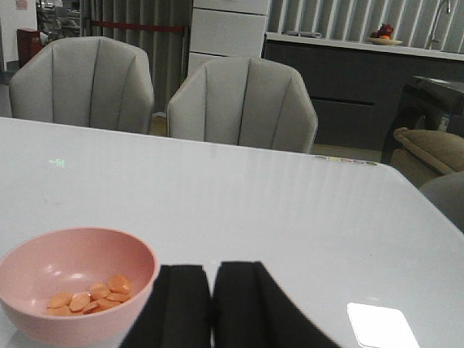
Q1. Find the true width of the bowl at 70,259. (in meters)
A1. 0.132

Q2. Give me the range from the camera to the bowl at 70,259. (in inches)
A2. 16.0

